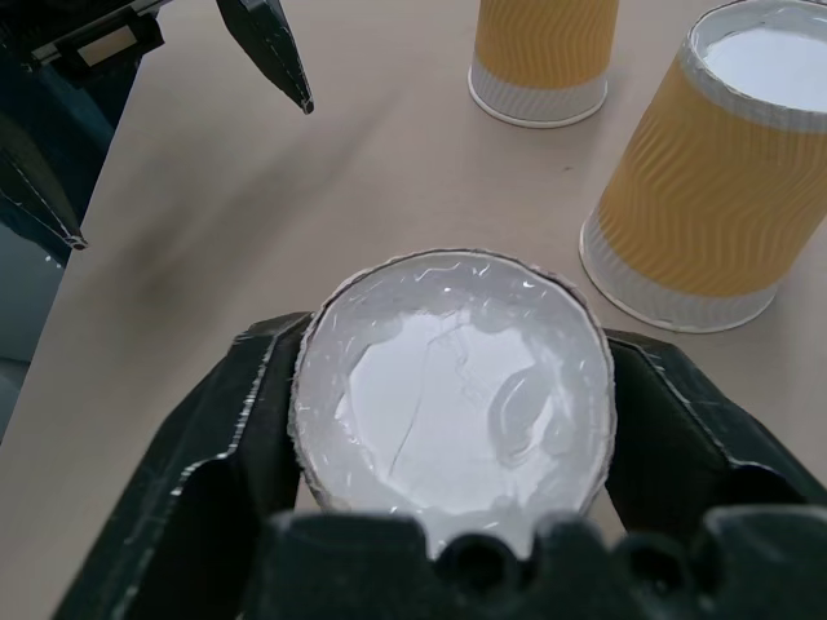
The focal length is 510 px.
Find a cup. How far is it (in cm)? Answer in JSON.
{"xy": [540, 51], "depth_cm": 22.2}
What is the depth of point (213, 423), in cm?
6.2
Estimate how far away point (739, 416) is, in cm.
6.5
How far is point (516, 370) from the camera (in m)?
0.082
